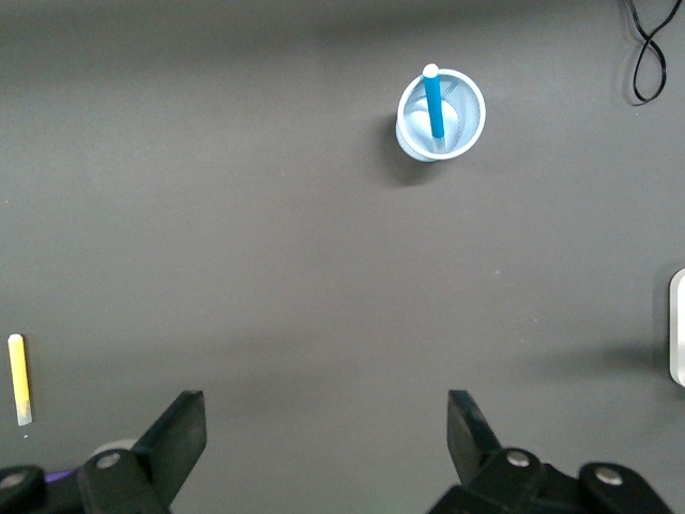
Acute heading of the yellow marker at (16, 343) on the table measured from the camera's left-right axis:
89°
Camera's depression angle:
82°
